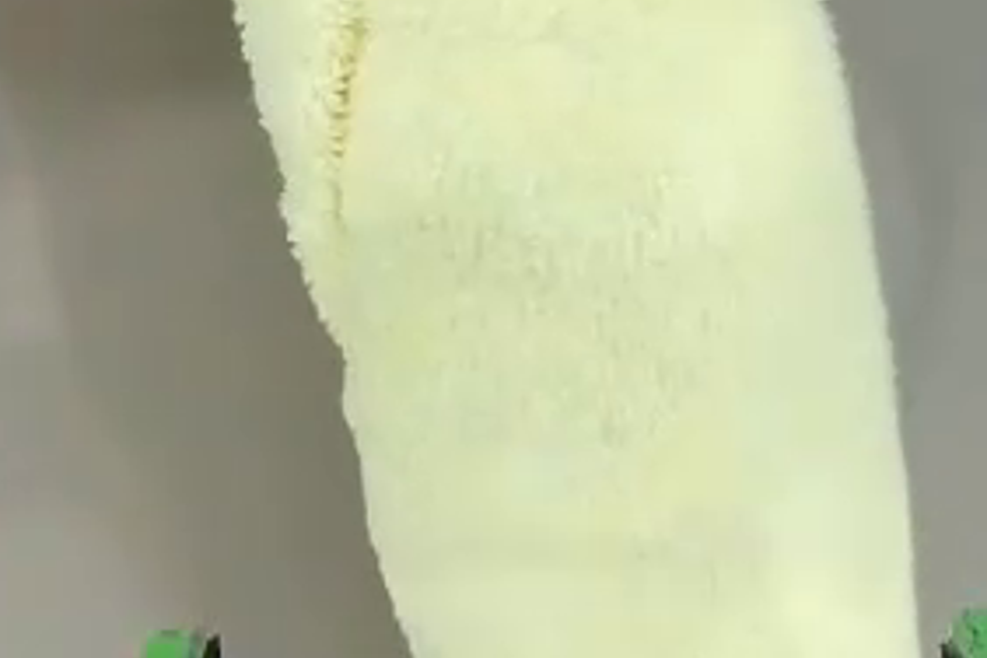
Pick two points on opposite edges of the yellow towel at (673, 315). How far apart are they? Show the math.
Real span ≈ 7.0 cm
Edges: (343, 389), (876, 271)
Span in pixels = √((876 − 343)² + (389 − 271)²) = 546 px
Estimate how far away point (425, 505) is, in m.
0.159
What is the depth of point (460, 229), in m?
0.144
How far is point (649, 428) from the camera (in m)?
0.149
